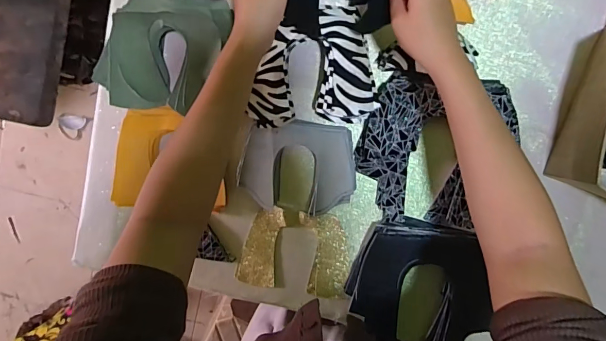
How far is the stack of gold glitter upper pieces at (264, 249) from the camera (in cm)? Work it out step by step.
Opposite edges: (242, 246), (348, 264)
True size ~ 15.5 cm
Apparent size = sqrt((348 - 242)**2 + (264 - 246)**2) = 108 px
Focal length ~ 380 px
Depth = focal length * true size / apparent size = 380 * 15.5 / 108 = 54.5 cm
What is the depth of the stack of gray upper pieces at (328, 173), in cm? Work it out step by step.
Opposite edges: (240, 168), (354, 168)
True size ~ 15.8 cm
Apparent size = 354 - 240 = 114 px
Depth = focal length * true size / apparent size = 380 * 15.8 / 114 = 52.7 cm
